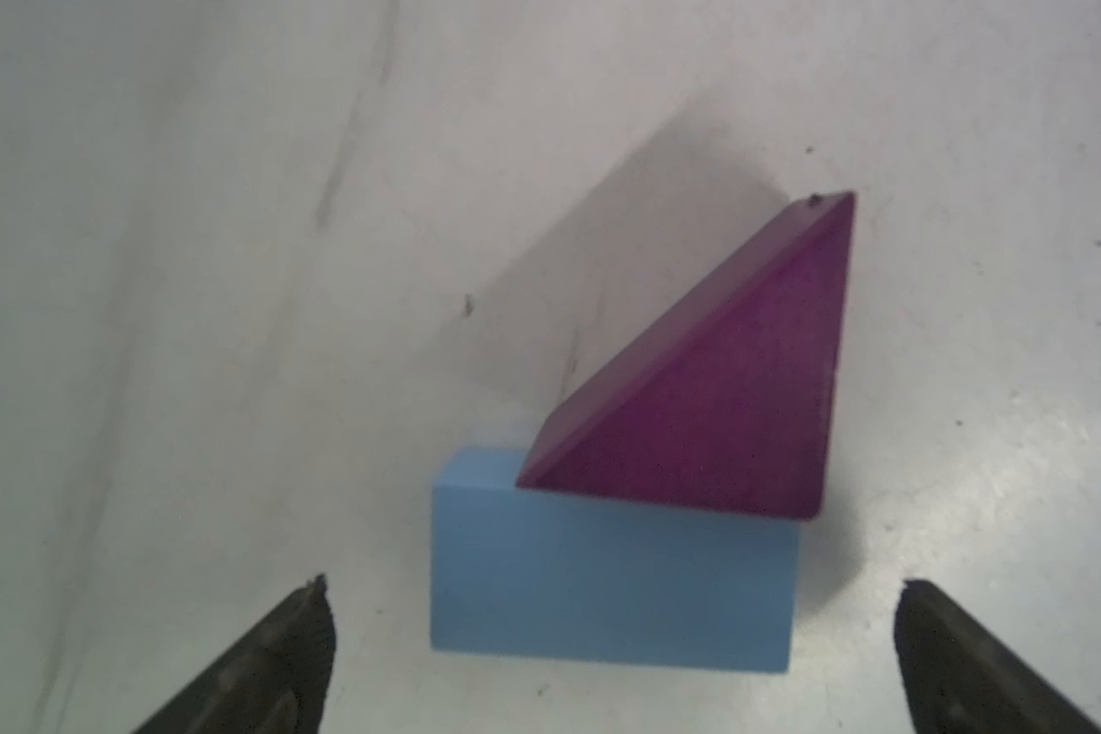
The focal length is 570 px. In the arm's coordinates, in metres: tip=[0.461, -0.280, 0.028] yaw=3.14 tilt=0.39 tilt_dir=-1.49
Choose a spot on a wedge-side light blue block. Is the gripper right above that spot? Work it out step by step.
Wedge-side light blue block: pixel (551, 602)
Where the gripper would land: (589, 604)
Gap right in the picture ≈ -0.005 m
Gap up in the picture ≈ 0.004 m
Picture right, in the arm's axes = (cos(yaw), sin(yaw)) = (cos(3.14), sin(3.14)) = (-1.000, 0.002)
Picture up, in the arm's axes = (-sin(yaw), cos(yaw)) = (-0.002, -1.000)
Move = gap right × picture right + gap up × picture up = -0.005 × (-1.000, 0.002) + 0.004 × (-0.002, -1.000) = (0.005, -0.004) m
New position = tip + move = (0.461, -0.280) + (0.005, -0.004) = (0.466, -0.284) m
Distance to move = √(0.005² + (-0.004)²) = 0.006 m
Lined up (within 0.02 m)? 0.006 < 0.02, so yes
